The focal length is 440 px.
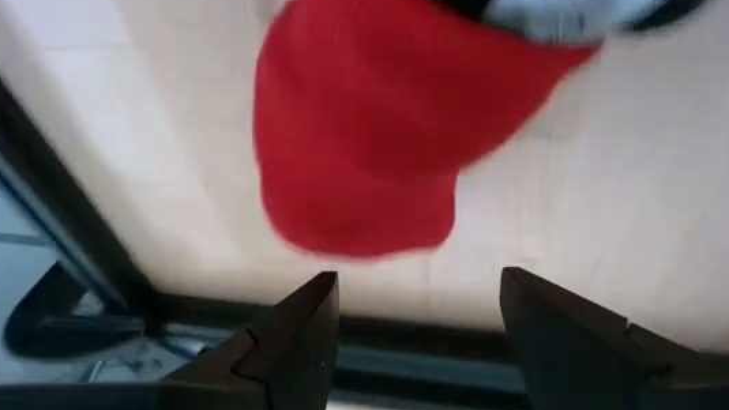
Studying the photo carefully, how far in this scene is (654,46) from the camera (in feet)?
0.36

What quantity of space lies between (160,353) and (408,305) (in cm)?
14.2

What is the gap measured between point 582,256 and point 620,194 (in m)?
0.03

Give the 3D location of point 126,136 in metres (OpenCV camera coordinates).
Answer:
(-0.091, -0.026, 0.170)

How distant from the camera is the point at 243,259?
0.683 feet

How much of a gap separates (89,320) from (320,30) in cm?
24.7

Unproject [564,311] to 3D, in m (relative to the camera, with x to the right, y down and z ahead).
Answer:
(0.036, 0.019, 0.078)

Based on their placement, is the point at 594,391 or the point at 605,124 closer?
the point at 594,391

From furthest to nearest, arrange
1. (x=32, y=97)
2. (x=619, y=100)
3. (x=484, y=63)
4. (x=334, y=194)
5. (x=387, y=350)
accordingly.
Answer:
(x=387, y=350)
(x=32, y=97)
(x=619, y=100)
(x=334, y=194)
(x=484, y=63)

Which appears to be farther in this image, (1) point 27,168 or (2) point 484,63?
(1) point 27,168

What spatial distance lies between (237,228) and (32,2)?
103mm

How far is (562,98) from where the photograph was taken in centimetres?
12.4

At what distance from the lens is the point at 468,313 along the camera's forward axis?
201 millimetres

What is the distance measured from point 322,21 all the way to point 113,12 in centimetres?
10.3

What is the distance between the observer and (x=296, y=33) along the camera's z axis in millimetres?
73

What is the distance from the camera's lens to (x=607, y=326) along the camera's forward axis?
0.235ft

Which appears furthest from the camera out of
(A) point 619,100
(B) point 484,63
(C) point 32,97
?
(C) point 32,97

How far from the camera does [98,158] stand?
182 mm

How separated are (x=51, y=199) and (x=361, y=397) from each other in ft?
0.57

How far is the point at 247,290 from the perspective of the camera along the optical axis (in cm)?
22.6

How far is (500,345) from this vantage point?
208 mm

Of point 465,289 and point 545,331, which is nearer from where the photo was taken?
point 545,331

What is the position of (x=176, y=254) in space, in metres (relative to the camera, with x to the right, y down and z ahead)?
(-0.092, 0.024, 0.217)
